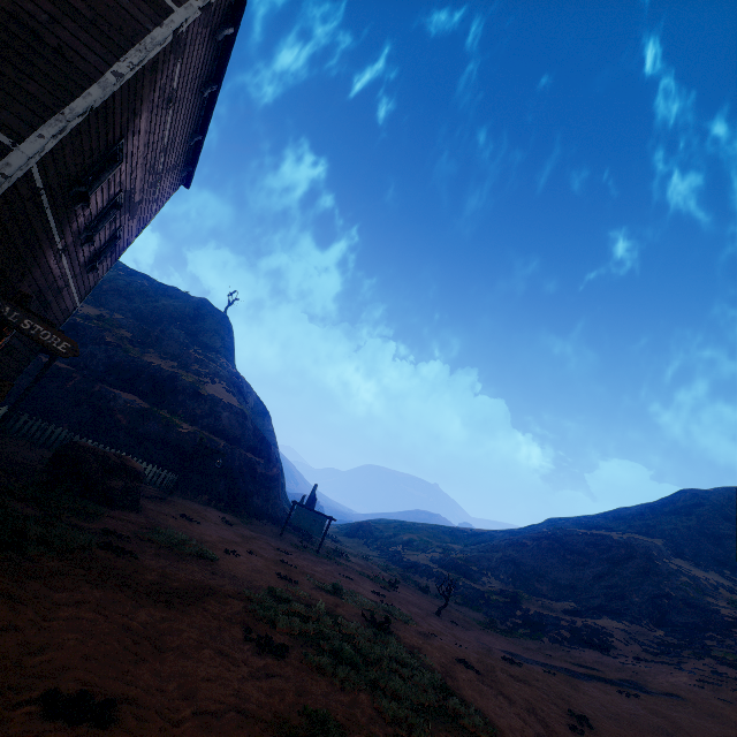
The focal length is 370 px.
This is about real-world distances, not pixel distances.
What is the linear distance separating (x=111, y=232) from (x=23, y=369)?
4.85 metres

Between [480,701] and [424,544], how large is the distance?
3987 centimetres

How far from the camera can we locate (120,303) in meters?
39.1

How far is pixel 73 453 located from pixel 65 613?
8.44 m

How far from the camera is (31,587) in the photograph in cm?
468

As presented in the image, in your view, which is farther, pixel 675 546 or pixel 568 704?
pixel 675 546

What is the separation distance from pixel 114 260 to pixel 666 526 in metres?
52.1

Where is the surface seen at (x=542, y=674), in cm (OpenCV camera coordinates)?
(628, 1100, 1326)

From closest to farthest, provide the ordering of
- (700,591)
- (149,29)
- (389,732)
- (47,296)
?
1. (389,732)
2. (149,29)
3. (47,296)
4. (700,591)

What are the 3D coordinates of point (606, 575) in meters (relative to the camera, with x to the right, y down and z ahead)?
(19.23, 16.71, 29.80)

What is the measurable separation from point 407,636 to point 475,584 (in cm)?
2265

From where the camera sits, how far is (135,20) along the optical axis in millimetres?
6281

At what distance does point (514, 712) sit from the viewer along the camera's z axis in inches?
338

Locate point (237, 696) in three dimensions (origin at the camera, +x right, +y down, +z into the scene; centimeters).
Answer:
(-162, 407, 458)

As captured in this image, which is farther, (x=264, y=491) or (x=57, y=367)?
(x=264, y=491)

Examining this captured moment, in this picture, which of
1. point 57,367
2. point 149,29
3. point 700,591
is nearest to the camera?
point 149,29

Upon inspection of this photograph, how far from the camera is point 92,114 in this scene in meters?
6.00

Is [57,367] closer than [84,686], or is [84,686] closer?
[84,686]

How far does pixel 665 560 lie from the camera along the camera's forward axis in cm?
3016

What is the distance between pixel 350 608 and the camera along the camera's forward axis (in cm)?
1155

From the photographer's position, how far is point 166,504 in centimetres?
1567

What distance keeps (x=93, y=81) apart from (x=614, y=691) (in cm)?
2233

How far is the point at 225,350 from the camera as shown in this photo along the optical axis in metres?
48.5
